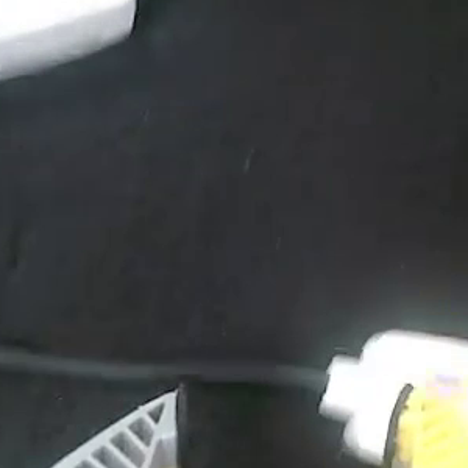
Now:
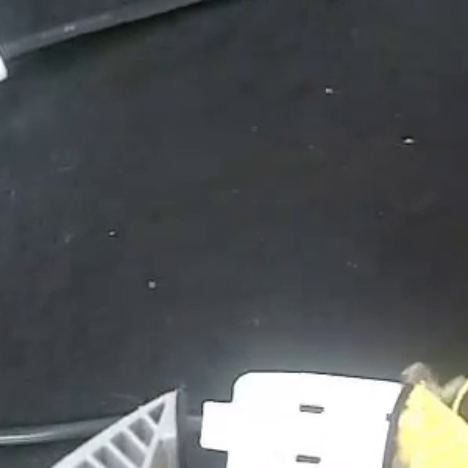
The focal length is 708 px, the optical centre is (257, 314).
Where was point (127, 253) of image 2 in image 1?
[254, 188]
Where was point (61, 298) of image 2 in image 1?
[181, 228]
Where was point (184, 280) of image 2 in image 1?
[311, 225]
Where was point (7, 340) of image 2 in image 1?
[120, 265]
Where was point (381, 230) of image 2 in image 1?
out of view
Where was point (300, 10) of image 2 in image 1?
out of view
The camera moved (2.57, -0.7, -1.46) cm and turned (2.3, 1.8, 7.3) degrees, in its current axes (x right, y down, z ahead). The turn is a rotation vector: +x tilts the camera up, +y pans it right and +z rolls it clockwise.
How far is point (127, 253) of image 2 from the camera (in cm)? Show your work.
Same point in image 1: (254, 188)
Lens distortion: small
With the camera's turn undone = (254, 188) rotated by (-2.3, -1.8, -7.3) degrees = (218, 220)
Disparity in x = 218 - 127 = 91 px
Pixels from centre = 218 - 257 = -39 px
Depth = (focal length · move right - pixels from centre · move ahead) / disparity = (708 · 2.57 - (-39) · (-1.46)) / 91 = (1819.56 - 56.94) / 91 = 1762.62 / 91 = 19.4 cm
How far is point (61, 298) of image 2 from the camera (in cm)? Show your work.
Same point in image 1: (181, 228)
Lens distortion: small
With the camera's turn undone = (181, 228) rotated by (-2.3, -1.8, -7.3) degrees = (150, 268)
Disparity in x = 150 - 61 = 89 px
Pixels from centre = 150 - 257 = -107 px
Depth = (focal length · move right - pixels from centre · move ahead) / disparity = (708 · 2.57 - (-107) · (-1.46)) / 89 = (1819.56 - 156.22) / 89 = 1663.34 / 89 = 18.7 cm
